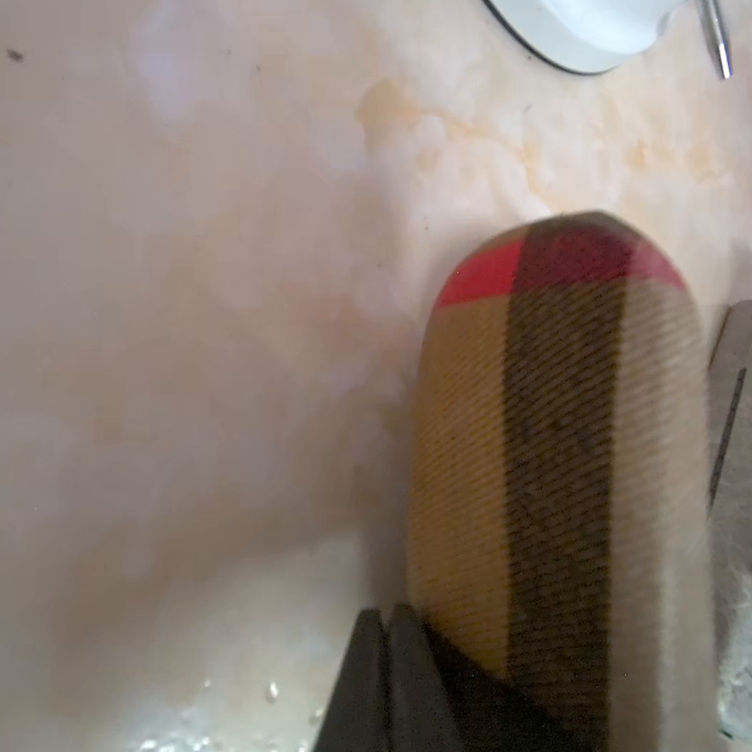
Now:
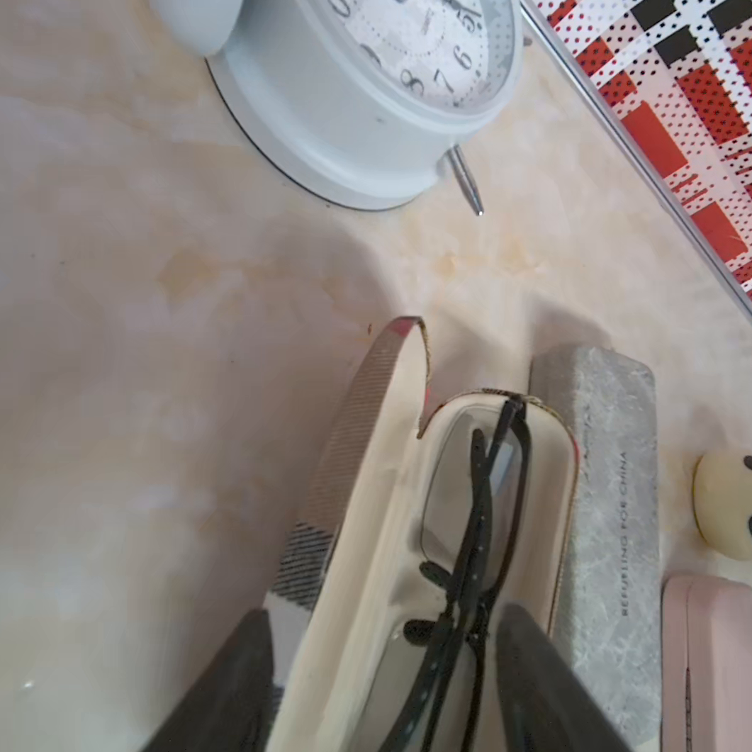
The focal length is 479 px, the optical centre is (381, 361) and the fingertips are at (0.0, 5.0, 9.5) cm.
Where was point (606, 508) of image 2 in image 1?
out of view
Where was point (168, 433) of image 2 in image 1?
[359, 301]
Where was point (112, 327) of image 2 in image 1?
[307, 162]
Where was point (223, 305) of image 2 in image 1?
[421, 158]
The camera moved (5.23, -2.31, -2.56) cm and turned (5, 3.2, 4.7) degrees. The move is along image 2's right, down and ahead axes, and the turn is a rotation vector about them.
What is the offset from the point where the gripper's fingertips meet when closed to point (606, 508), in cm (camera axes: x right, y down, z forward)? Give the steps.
In image 1: out of view, so can't triangulate
Depth ≈ 21.0 cm
Right of the camera ≈ 9.9 cm
Down from the camera ≈ 6.0 cm
Offset = (right, down, depth) − fingertips = (9.9, 6.0, 21.0) − (0.0, 5.0, 9.5) = (9.9, 1.0, 11.5) cm
Between the fingers? no
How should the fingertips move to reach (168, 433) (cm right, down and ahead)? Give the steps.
In image 1: (359, 301)
Lens distortion: small
With the camera's turn undone = (359, 301) rotated by (-5, -3.2, -4.7) degrees = (329, 346)
Parallax in x = 329 − 168 = 161 px
Pixels from centre = 329 − 381 = -52 px
Depth = (focal length × move right − pixels from centre × move ahead) / parallax = (479 × 5.23 − (-52) × (-2.56)) / 161 = (2505.17 − 133.12) / 161 = 2372.05 / 161 = 14.7 cm
Right of the camera = (x − centre x) × depth / focal length = (168 − 381) × 14.7 / 479 = -6.5 cm
Down from the camera = (y − centre y) × depth / focal length = (433 − 361) × 14.7 / 479 = 2.2 cm
Offset = (right, down, depth) − fingertips = (-6.5, 2.2, 14.7) − (0.0, 5.0, 9.5) = (-6.5, -2.8, 5.2) cm
Between the fingers? no
